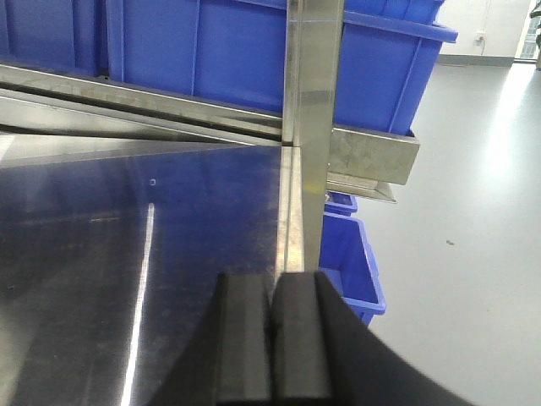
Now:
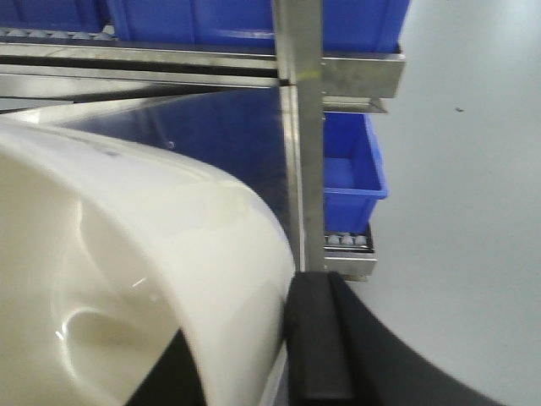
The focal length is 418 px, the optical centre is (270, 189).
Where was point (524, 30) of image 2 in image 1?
[509, 178]
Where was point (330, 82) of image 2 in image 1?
[336, 156]
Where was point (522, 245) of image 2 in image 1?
out of view
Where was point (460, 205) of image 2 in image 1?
[456, 344]
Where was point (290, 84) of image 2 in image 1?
[293, 145]
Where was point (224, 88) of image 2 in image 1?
[220, 141]
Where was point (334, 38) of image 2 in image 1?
[343, 113]
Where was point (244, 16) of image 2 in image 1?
[252, 74]
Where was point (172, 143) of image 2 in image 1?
[145, 184]
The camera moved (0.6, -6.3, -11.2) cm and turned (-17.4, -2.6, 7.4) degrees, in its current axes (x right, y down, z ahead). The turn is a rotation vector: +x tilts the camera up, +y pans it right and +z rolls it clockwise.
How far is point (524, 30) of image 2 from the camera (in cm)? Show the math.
Same point in image 1: (509, 178)
Lens distortion: small
With the camera's turn undone = (509, 178) rotated by (17.4, 2.6, -7.4) degrees = (540, 8)
Parallax in y = 8 - 30 = -22 px
Pixels from centre = 8 - 189 = -181 px
Depth = (focal length · move down - pixels from centre · move ahead) / parallax = (418 · (-6.3) - (-181) · (-11.2)) / (-22) = (-2633.4 - 2027.2) / (-22) = -4660.6 / (-22) = 211.8 cm
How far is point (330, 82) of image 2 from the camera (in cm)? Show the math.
Same point in image 1: (336, 156)
Lens distortion: small
With the camera's turn undone = (336, 156) rotated by (17.4, 2.6, -7.4) degrees = (348, 10)
Parallax in y = 10 - 82 = -72 px
Pixels from centre = 10 - 189 = -179 px
Depth = (focal length · move down - pixels from centre · move ahead) / parallax = (418 · (-6.3) - (-179) · (-11.2)) / (-72) = (-2633.4 - 2004.8) / (-72) = -4638.2 / (-72) = 64.4 cm
